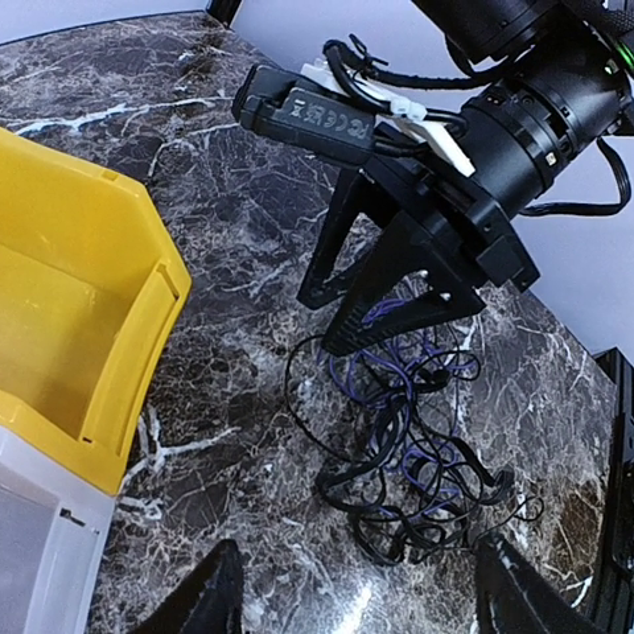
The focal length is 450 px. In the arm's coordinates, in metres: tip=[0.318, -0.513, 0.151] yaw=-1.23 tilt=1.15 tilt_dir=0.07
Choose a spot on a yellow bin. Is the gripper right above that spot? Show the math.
Yellow bin: at (32, 330)
Spot straight below the gripper: (216, 583)
Gap right in the image ≈ -0.119 m
Gap up in the image ≈ 0.101 m
Image right, in the arm's axes = (cos(yaw), sin(yaw)) = (cos(-1.23), sin(-1.23)) = (0.334, -0.942)
Image up, in the arm's axes = (-sin(yaw), cos(yaw)) = (0.942, 0.334)
Move = gap right · image right + gap up · image up = -0.119 · (0.334, -0.942) + 0.101 · (0.942, 0.334) = (0.055, 0.146) m
Goal = tip + move = (0.318, -0.513) + (0.055, 0.146) = (0.373, -0.367) m
Length of the move = √(0.055² + 0.146²) = 0.156 m
Lined up (within 0.02 m)? 0.156 ≥ 0.02, so no
